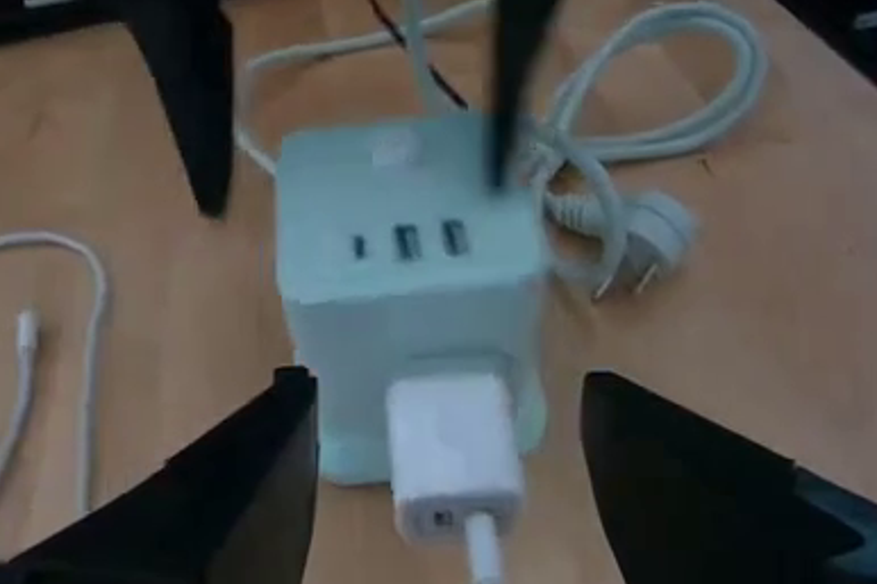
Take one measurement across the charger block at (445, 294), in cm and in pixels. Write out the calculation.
Physical size: about 6.3 cm
Edges: (284, 313), (543, 283)
Size in pixels = sqrt((543 - 284)^2 + (313 - 283)^2) = 261 px
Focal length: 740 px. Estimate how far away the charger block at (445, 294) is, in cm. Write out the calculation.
Distance from the camera = focal length * physical size / size in pixels = 740 * 6.3 / 261 = 17.9 cm
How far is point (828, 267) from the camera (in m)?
0.273
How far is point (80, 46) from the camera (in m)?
0.481
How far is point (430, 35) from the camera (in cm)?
42.0
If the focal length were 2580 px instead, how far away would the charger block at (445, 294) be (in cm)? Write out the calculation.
Distance from the camera = focal length * physical size / size in pixels = 2580 * 6.3 / 261 = 62.3 cm
